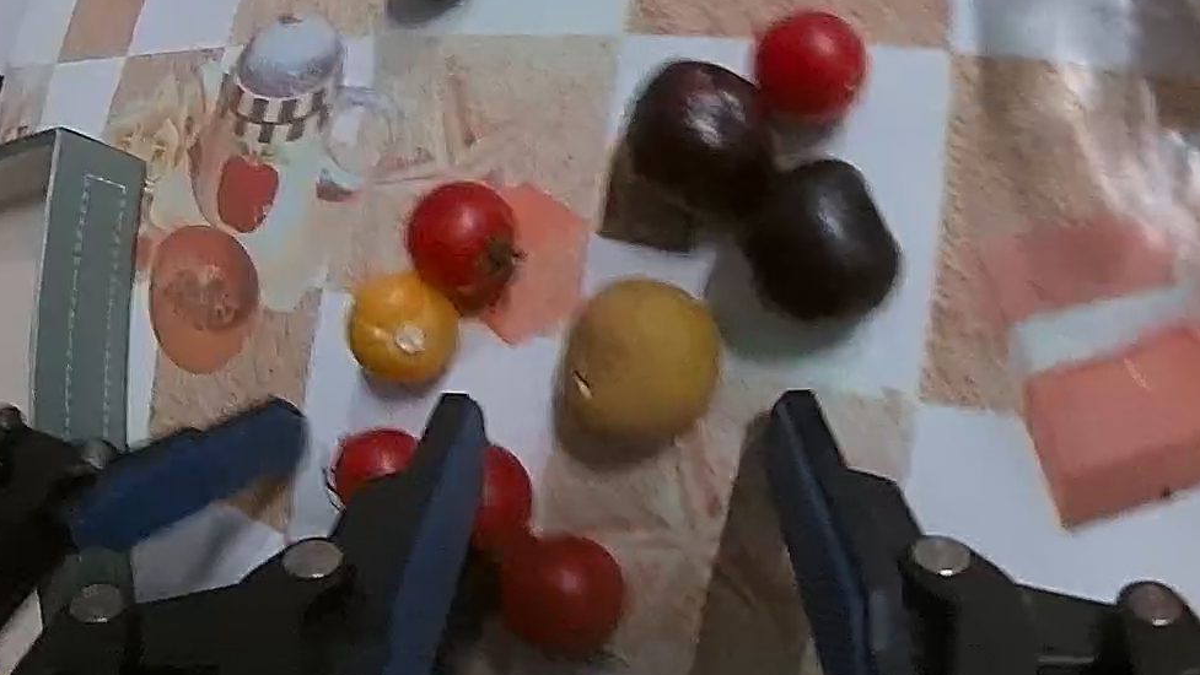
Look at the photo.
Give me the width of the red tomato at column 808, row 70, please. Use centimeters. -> 1.9 cm
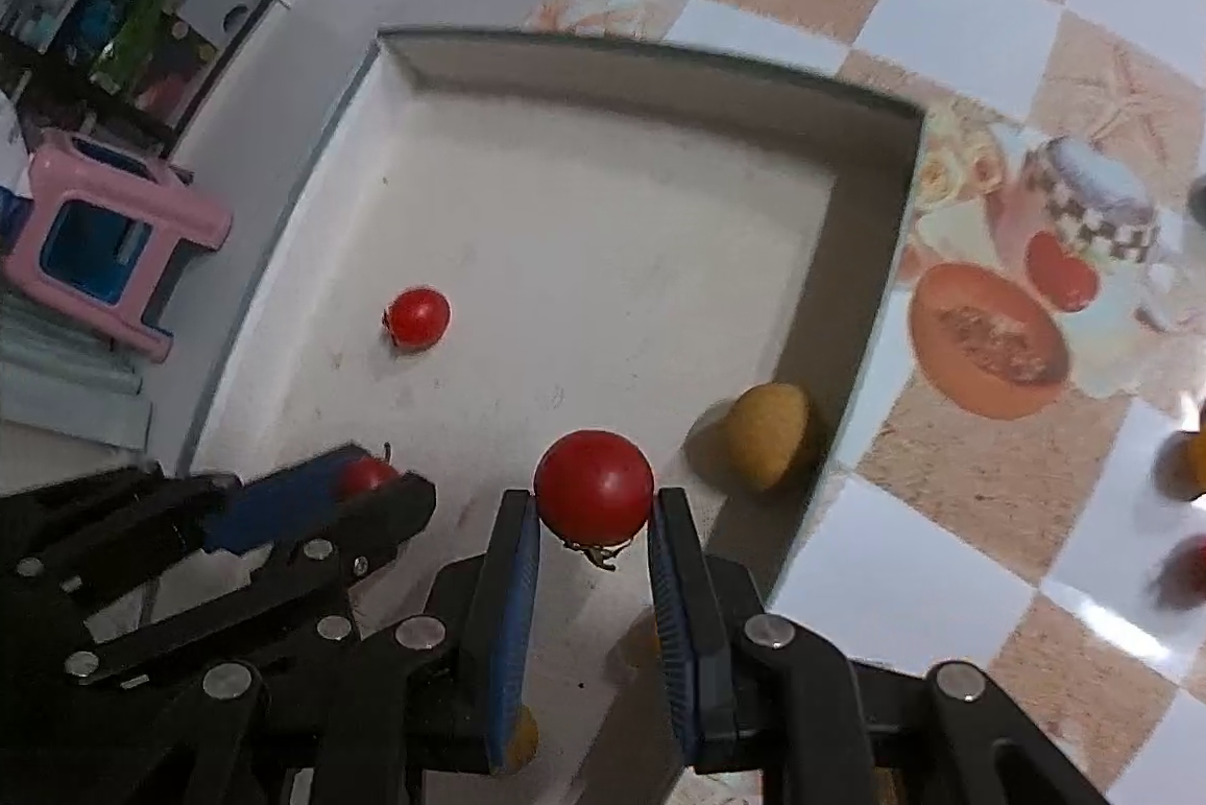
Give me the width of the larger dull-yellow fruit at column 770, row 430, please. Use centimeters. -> 2.4 cm
